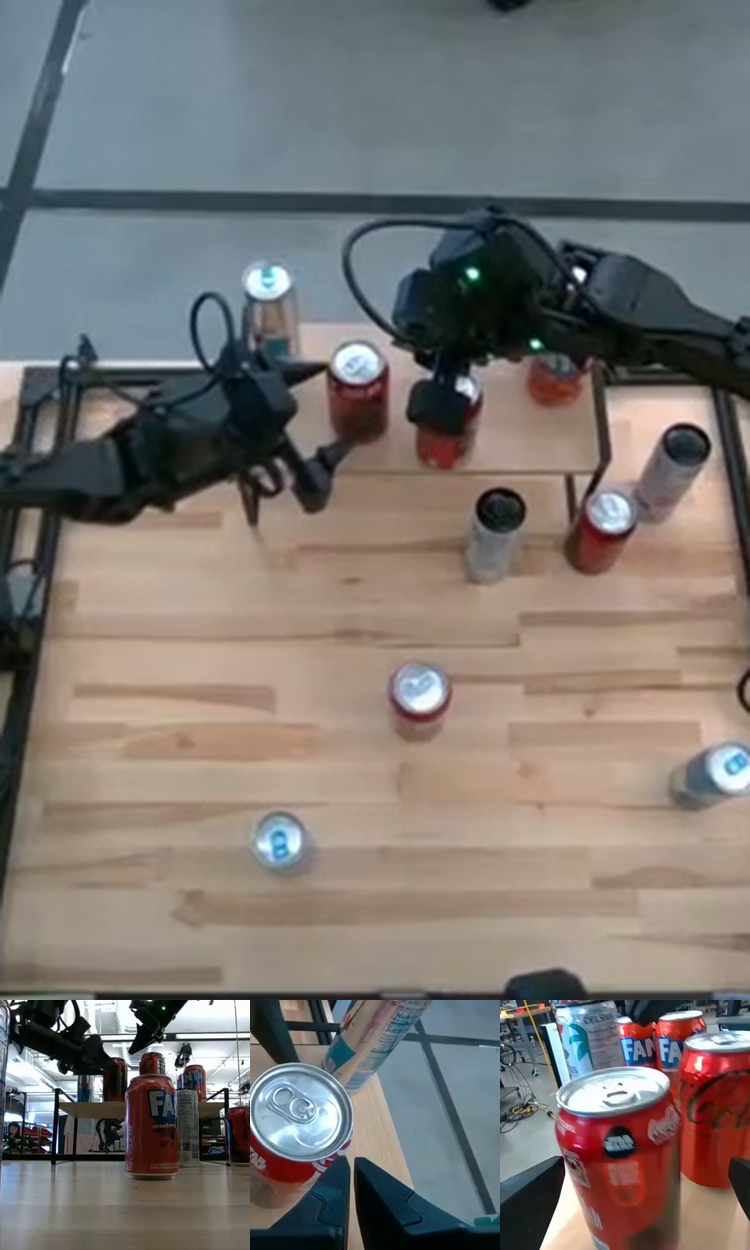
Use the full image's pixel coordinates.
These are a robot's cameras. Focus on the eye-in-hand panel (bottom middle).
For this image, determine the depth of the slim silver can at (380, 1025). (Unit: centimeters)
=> 21.8 cm
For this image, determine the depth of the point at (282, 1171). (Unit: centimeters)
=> 13.0 cm
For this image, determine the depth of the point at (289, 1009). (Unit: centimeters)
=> 50.8 cm
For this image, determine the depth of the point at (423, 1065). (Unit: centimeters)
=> 189.5 cm
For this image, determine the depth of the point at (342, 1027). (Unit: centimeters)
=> 24.2 cm
